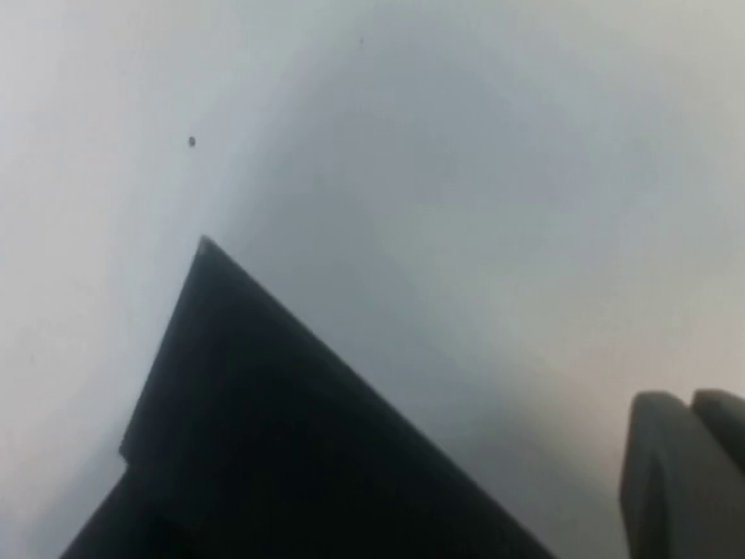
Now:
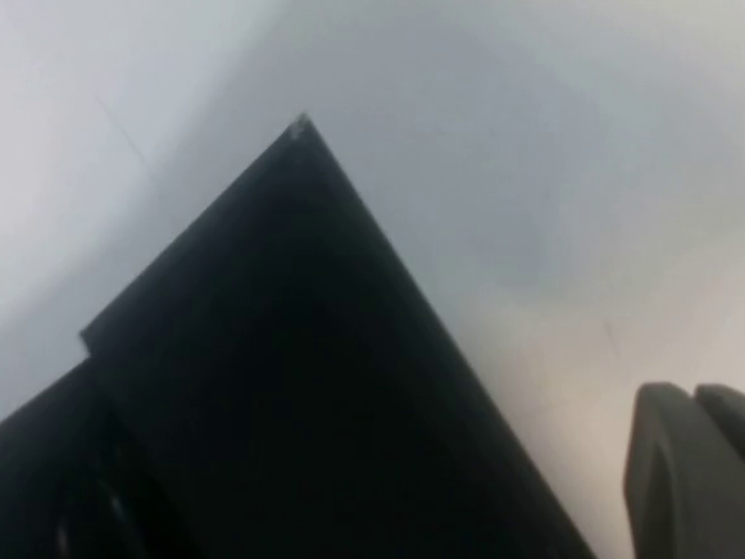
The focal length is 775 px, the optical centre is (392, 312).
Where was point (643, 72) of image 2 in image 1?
[628, 245]
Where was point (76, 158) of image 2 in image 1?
[162, 309]
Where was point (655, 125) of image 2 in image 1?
[640, 288]
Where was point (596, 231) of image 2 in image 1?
[595, 375]
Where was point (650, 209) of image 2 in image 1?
[640, 358]
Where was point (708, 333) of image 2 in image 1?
hidden
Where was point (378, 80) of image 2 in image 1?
[411, 248]
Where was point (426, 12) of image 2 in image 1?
[450, 195]
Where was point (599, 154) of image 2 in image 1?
[594, 311]
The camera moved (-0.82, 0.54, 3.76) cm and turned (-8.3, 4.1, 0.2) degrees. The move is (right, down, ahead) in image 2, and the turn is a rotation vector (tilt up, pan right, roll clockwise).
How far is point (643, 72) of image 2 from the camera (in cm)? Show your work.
Match in image 1: (628, 245)
Lens distortion: small
Without the rotation = (628, 245) rotated by (8.3, -4.1, -0.2) degrees = (573, 131)
Parallax in x = 573 - 643 = -70 px
Pixels from centre = 573 - 392 = 181 px
Depth = (focal length * move right - pixels from centre * move ahead) / parallax = (775 * (-0.82) - 181 * 3.76) / (-70) = (-635.5 - 680.56) / (-70) = -1316.06 / (-70) = 18.8 cm
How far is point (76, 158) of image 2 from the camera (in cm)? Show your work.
Match in image 1: (162, 309)
Lens distortion: small
Without the rotation = (162, 309) rotated by (8.3, -4.1, -0.2) degrees = (97, 195)
Parallax in y = 195 - 158 = 37 px
Pixels from centre = 195 - 312 = -117 px
Depth = (focal length * move down - pixels from centre * move ahead) / parallax = (775 * 0.54 - (-117) * 3.76) / 37 = (418.5 - (-439.92)) / 37 = 858.42 / 37 = 23.2 cm
